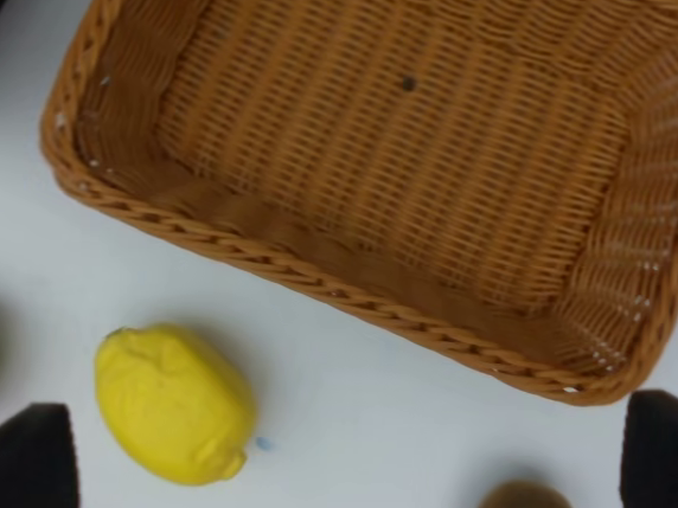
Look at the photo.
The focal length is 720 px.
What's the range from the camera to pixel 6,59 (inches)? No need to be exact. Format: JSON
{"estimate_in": 15}
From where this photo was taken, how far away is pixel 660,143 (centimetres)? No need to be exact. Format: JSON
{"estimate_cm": 38}
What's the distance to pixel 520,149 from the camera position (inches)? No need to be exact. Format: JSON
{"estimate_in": 16}
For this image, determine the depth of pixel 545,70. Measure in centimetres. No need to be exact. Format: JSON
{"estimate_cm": 41}
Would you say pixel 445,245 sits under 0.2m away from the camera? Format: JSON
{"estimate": false}
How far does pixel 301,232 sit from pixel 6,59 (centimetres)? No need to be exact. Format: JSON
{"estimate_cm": 18}
